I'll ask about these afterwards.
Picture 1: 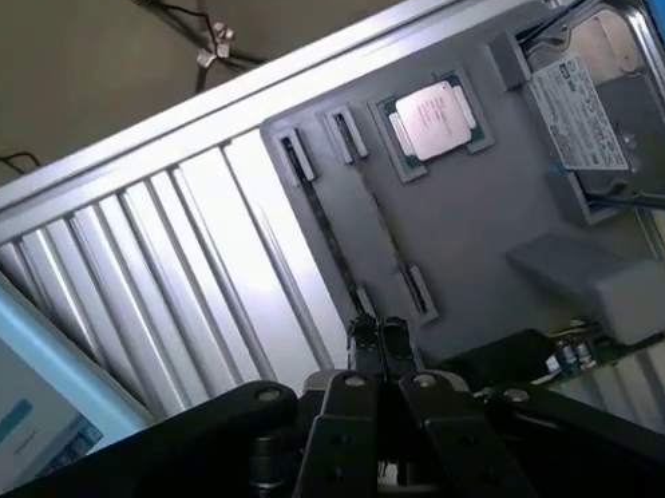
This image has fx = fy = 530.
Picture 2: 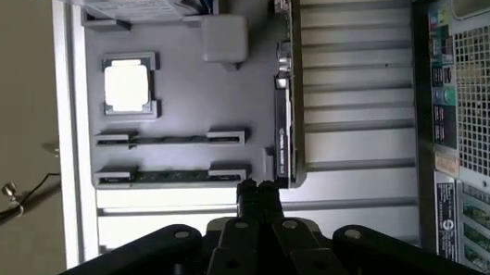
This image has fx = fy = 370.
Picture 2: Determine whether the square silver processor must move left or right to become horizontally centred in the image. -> Right
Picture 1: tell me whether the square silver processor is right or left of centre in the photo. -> Right
